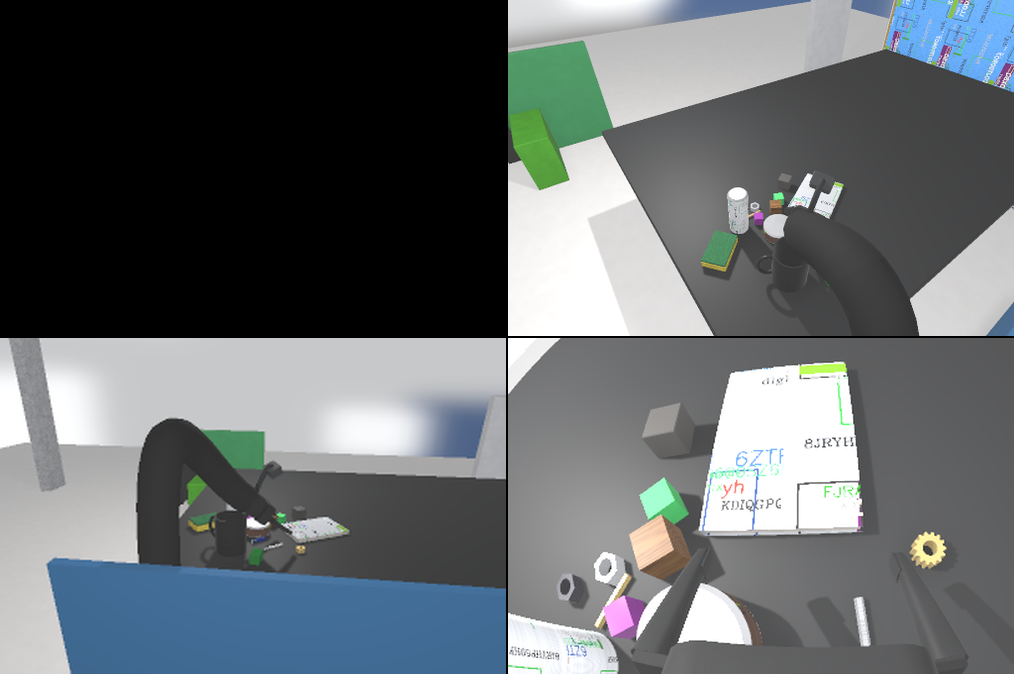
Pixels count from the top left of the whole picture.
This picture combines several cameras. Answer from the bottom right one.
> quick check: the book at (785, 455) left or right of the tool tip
Left.
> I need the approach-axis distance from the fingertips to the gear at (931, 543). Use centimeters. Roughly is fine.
3 centimeters.
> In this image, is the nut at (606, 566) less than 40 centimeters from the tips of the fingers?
Yes.
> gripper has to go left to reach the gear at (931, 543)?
No.
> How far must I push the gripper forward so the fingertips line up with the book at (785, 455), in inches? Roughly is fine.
4 inches.
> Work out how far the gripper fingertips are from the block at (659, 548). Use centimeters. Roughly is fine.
11 centimeters.
